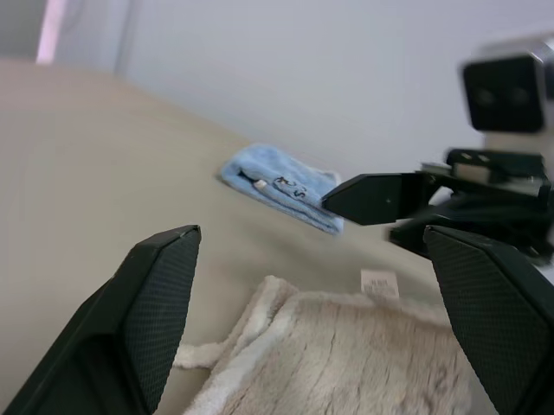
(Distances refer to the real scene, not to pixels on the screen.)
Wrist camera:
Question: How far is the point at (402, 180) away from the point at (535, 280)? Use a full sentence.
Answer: distance from the point at (402, 180) to the point at (535, 280) is roughly 13.8 centimetres

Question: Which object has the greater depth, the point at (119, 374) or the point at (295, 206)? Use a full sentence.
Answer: In this photo, of the point at (119, 374) and the point at (295, 206), the more distant one is the point at (295, 206).

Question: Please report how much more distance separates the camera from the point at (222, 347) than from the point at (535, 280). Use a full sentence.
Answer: Compared with the point at (535, 280), the point at (222, 347) is farther from the lens by 11.7 centimetres.

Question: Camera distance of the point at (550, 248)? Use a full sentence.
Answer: The picture puts the point at (550, 248) at a depth of 15.8 centimetres.

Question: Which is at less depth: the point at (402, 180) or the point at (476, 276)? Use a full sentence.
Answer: In the comparison between the point at (402, 180) and the point at (476, 276), the closer to the camera is the point at (476, 276).

